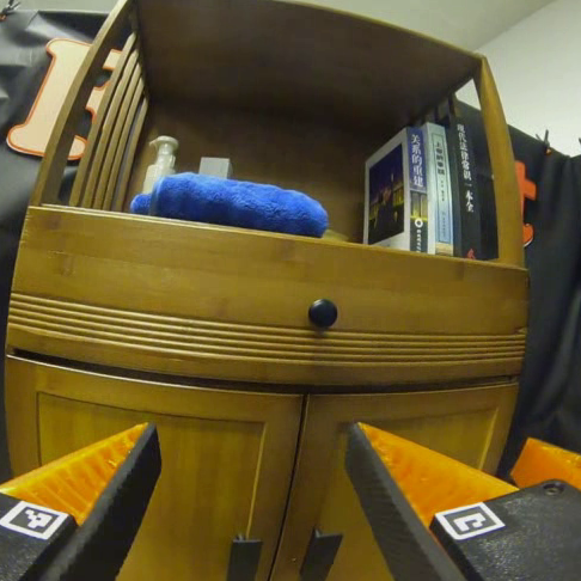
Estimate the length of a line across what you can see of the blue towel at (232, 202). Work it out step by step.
Actual span ≈ 17.3 cm
Edge pixels: (149, 191), (327, 216)
Span in pixels = √((327 − 149)² + (216 − 191)²) = 180 px
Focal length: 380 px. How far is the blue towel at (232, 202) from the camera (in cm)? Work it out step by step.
Distance from the camera = focal length × actual span ÷ span in pixels = 380 × 17.3 ÷ 180 = 36.5 cm
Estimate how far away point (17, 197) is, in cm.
59.4
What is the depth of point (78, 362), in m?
0.289
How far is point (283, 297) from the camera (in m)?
0.313
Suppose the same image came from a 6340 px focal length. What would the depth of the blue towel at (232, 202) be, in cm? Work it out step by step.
Distance from the camera = focal length × actual span ÷ span in pixels = 6340 × 17.3 ÷ 180 = 609.3 cm
